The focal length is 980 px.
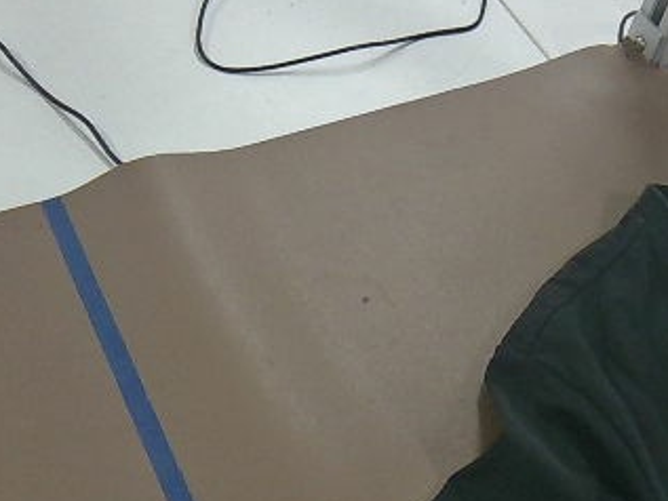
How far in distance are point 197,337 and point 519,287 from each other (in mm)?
165

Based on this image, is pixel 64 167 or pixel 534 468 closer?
pixel 534 468

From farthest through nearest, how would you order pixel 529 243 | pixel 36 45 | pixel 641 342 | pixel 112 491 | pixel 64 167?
1. pixel 36 45
2. pixel 64 167
3. pixel 529 243
4. pixel 641 342
5. pixel 112 491

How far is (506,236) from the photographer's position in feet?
1.702

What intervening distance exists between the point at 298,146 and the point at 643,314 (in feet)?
0.672

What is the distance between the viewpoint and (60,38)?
2.404ft

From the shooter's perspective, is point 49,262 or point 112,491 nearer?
point 112,491

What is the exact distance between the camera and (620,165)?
0.560 metres

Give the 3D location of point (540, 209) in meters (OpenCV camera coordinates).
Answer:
(0.113, -0.022, 0.533)

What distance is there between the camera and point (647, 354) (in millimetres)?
471

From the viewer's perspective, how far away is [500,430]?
446 millimetres

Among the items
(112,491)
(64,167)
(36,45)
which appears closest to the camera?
(112,491)

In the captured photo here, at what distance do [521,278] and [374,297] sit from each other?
79 mm

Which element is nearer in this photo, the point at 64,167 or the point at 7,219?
the point at 7,219

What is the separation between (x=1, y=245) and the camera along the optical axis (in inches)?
19.00

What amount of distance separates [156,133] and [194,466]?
320 mm

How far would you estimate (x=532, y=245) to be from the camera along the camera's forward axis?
51.7 centimetres

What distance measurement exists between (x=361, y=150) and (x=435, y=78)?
8.86 inches

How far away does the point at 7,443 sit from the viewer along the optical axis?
420 millimetres

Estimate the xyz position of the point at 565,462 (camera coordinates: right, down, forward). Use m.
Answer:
(0.103, 0.094, 0.426)

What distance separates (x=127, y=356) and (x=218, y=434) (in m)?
0.057

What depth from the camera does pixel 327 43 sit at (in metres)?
0.761

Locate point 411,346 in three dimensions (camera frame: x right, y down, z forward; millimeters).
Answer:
(38, 46, 471)
